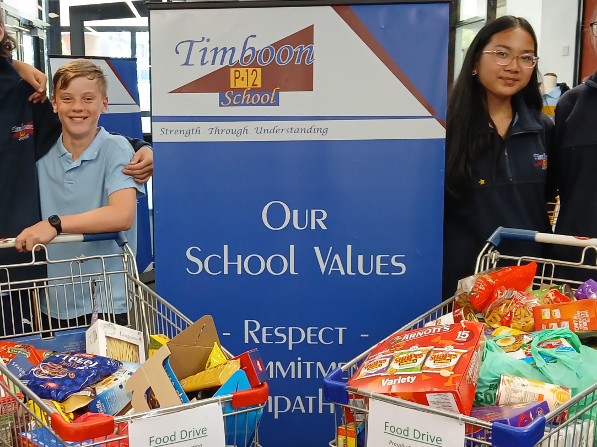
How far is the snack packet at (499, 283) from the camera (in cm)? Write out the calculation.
Edges: (469, 299), (536, 265)
Real size: about 18.5 cm
Size in the image = sqrt((536 - 469)^2 + (299 - 265)^2) = 75 px
Focal length: about 750 px
Distance = focal length * real size / size in the image = 750 * 18.5 / 75 = 185.0 cm
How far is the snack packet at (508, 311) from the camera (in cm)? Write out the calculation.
Edges: (484, 317), (533, 317)
Real size: about 11.6 cm
Size in the image = 533 - 484 = 49 px
Distance = focal length * real size / size in the image = 750 * 11.6 / 49 = 177.6 cm
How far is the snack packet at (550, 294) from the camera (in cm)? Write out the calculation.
Edges: (529, 292), (572, 301)
Real size: about 10.4 cm
Size in the image = sqrt((572 - 529)^2 + (301 - 292)^2) = 44 px
Distance = focal length * real size / size in the image = 750 * 10.4 / 44 = 177.3 cm
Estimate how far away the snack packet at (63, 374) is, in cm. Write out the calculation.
Edges: (19, 377), (120, 362)
Real size: about 21.7 cm
Size in the image = sqrt((120 - 19)^2 + (377 - 362)^2) = 102 px
Distance = focal length * real size / size in the image = 750 * 21.7 / 102 = 159.6 cm
